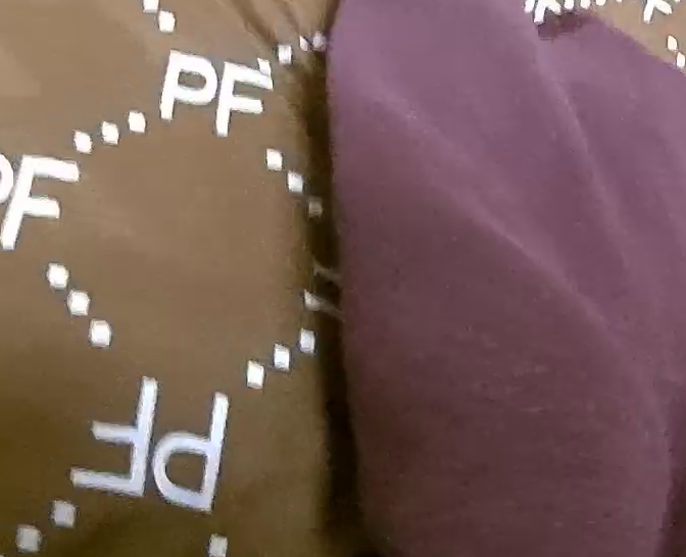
**What's the spatial distance between point (449, 551) and point (603, 92)? In mm, please. A rough figure will do.**
~161 mm

**What's the z-distance of point (449, 551) from the camera? In mm, please. A rough figure will do.**
~142 mm

**Estimate the camera's range to point (252, 350). In mm, please. A rough figure will do.**
~184 mm

**Is the separation between point (109, 209) and the camera under 100 mm? Return a boolean.**
false

**Does point (530, 509) appear deeper in the image than point (603, 92)? Return a boolean.**
false

**Would you say point (330, 527) or point (548, 403) is farther from the camera?**
point (330, 527)

